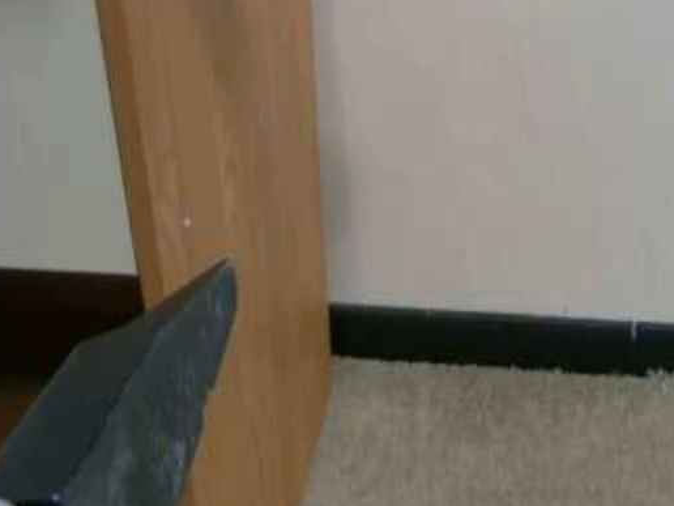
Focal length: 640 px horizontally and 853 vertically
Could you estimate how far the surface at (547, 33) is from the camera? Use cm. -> 61.2 centimetres or so.
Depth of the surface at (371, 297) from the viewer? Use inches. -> It's roughly 30.2 inches from the lens.
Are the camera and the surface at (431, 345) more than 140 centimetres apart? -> No.
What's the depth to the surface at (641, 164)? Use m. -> The surface at (641, 164) sits about 0.643 metres away.
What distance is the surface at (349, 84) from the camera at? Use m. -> 0.670 metres.
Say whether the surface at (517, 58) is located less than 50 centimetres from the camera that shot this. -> No.
